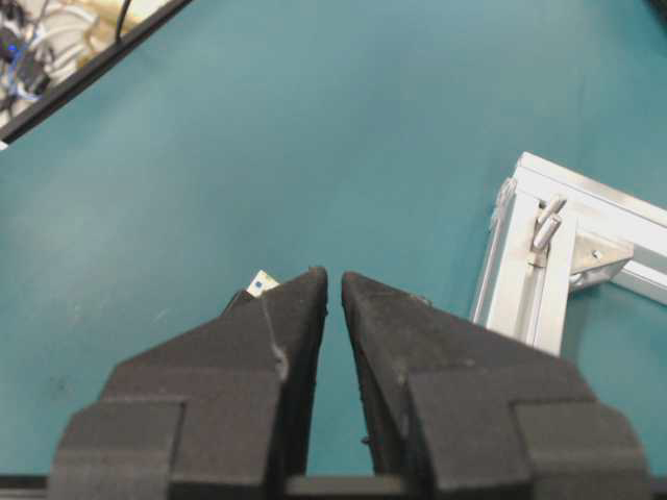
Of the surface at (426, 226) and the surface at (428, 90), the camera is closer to the surface at (426, 226).
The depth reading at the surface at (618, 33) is 0.475 m.
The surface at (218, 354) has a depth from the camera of 0.085 m.
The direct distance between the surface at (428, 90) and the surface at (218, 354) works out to 0.319 m.
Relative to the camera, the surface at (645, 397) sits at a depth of 0.275 m.
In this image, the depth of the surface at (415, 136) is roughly 0.348 m.
